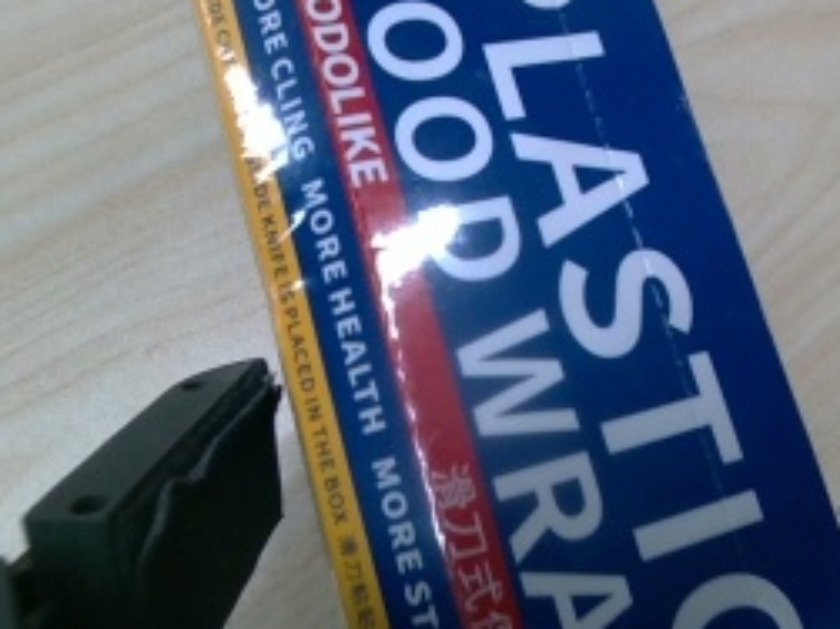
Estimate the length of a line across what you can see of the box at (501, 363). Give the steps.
Real size ≈ 4.8 cm
Edges: (297, 417), (753, 298)
Size in the image = √((753 - 297)² + (417 - 298)²) = 471 px
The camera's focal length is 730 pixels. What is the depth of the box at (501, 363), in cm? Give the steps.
Depth = focal length · real size / size in the image = 730 · 4.8 / 471 = 7.4 cm
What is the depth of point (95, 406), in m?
0.117
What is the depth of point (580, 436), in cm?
6.9
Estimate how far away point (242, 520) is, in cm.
8.0
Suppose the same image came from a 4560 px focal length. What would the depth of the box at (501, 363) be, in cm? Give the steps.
Depth = focal length · real size / size in the image = 4560 · 4.8 / 471 = 46.5 cm
